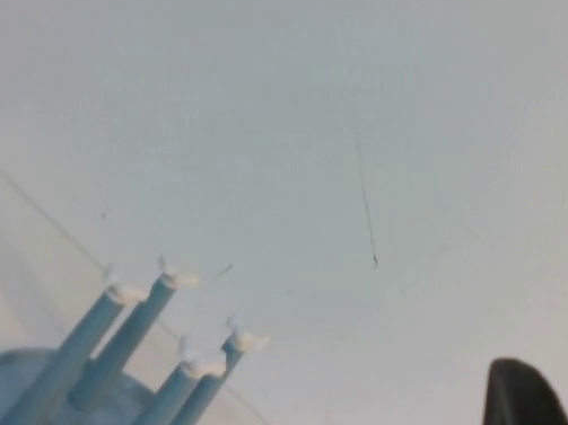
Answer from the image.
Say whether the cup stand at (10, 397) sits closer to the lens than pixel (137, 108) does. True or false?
true
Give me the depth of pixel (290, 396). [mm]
approx. 649 mm
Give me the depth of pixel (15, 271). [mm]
approx. 587 mm
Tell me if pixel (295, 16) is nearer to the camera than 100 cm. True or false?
true
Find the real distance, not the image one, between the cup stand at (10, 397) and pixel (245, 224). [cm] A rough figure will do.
approx. 27 cm
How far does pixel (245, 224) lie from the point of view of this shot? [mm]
approx. 656 mm
